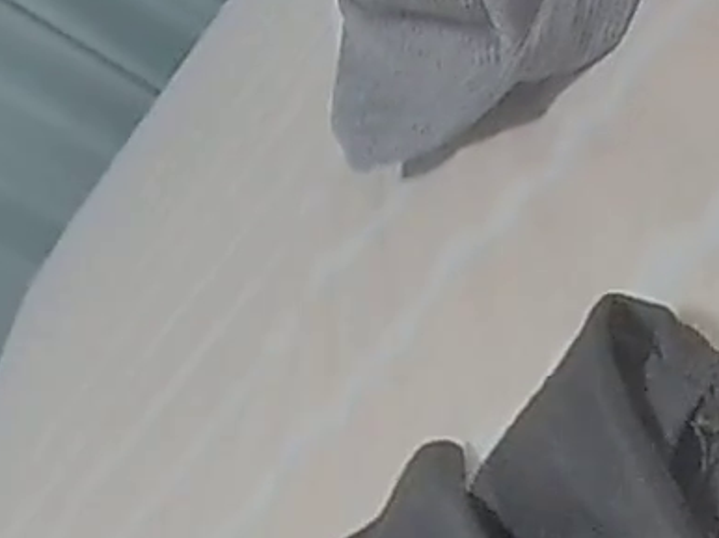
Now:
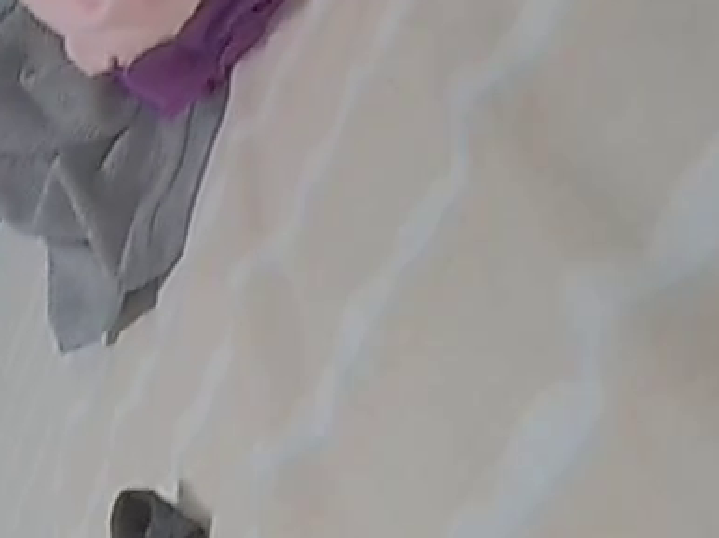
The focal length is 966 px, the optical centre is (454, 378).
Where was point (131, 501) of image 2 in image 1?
[619, 313]
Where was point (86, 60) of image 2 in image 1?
out of view
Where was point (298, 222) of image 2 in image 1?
out of view
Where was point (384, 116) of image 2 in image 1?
out of view
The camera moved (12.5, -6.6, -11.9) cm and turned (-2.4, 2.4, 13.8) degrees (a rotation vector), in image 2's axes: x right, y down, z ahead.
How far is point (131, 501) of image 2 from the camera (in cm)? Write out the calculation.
Match in image 1: (619, 313)
Lens distortion: too large to triangulate
Depth by eye ~ 30.8 cm
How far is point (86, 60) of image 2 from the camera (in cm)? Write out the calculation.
Match in image 1: out of view, so can't triangulate
Depth by eye ~ 37.3 cm
